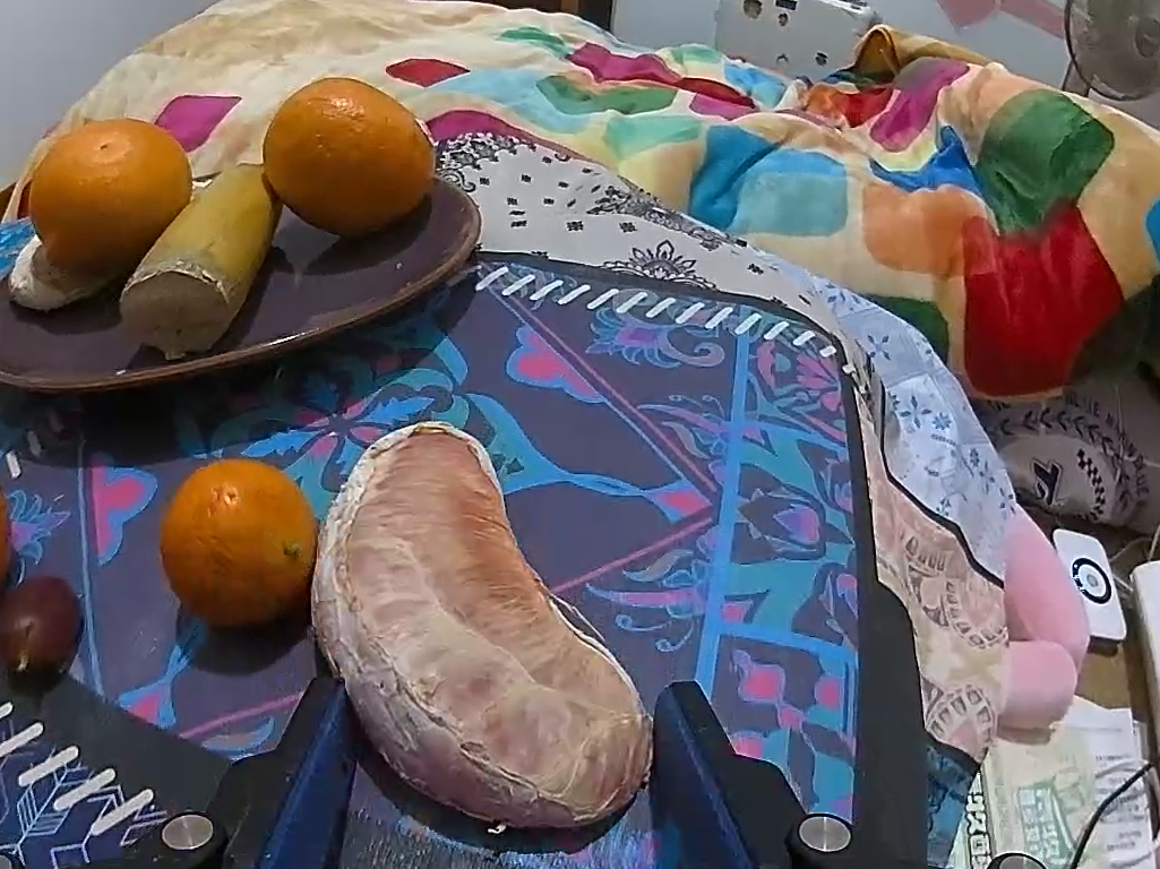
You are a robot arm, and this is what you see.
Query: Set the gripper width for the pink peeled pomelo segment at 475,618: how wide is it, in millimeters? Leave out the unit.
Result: 41
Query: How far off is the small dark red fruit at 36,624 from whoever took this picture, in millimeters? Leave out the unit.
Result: 119
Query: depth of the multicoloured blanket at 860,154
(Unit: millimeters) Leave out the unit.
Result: 488
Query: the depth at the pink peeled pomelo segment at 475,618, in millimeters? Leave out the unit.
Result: 118
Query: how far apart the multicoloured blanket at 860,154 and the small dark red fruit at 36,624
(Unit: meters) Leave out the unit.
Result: 0.651
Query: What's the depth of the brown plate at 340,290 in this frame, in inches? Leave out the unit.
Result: 8.8
